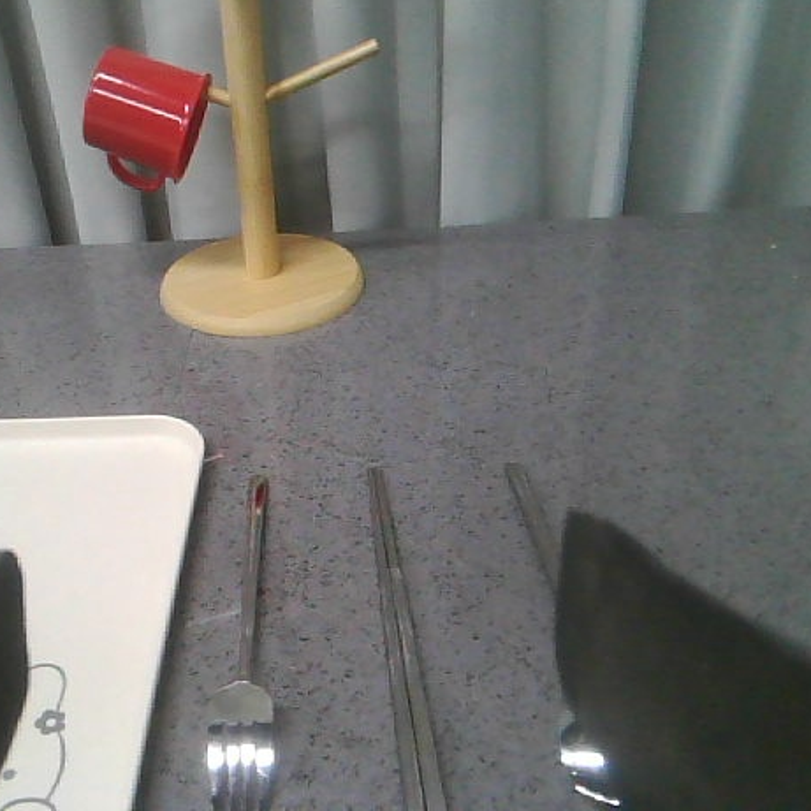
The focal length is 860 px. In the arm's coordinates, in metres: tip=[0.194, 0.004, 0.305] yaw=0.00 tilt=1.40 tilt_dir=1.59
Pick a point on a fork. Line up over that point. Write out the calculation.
Fork: pixel (240, 709)
Where the gripper would land: below the image
Offset right in the image ≈ -0.041 m
Offset up in the image ≈ 0.134 m
Image right, in the arm's axes = (cos(yaw), sin(yaw)) = (cos(0.00), sin(0.00)) = (1.000, 0.000)
Image up, in the arm's axes = (-sin(yaw), cos(yaw)) = (0.000, 1.000)
Move = offset right * image right + offset up * image up = -0.041 * (1.000, 0.000) + 0.134 * (0.000, 1.000) = (-0.041, 0.134) m
New position = tip + move = (0.194, 0.004) + (-0.041, 0.134) = (0.153, 0.138) m
Length of the move = sqrt((-0.041)^2 + 0.134^2) = 0.140 m
Lined up already (within 0.02 m)? 0.140 >= 0.02, so no
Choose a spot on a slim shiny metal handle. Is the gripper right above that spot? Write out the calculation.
Slim shiny metal handle: pixel (259, 486)
Where the gripper would land: below the image
Offset right in the image ≈ -0.037 m
Offset up in the image ≈ 0.269 m
Image right, in the arm's axes = (cos(yaw), sin(yaw)) = (cos(0.00), sin(0.00)) = (1.000, 0.000)
Image up, in the arm's axes = (-sin(yaw), cos(yaw)) = (0.000, 1.000)
Move = offset right * image right + offset up * image up = -0.037 * (1.000, 0.000) + 0.269 * (0.000, 1.000) = (-0.037, 0.269) m
New position = tip + move = (0.194, 0.004) + (-0.037, 0.269) = (0.157, 0.273) m
Length of the move = sqrt((-0.037)^2 + 0.269^2) = 0.272 m
Lined up (within 0.02 m)? 0.272 >= 0.02, so no
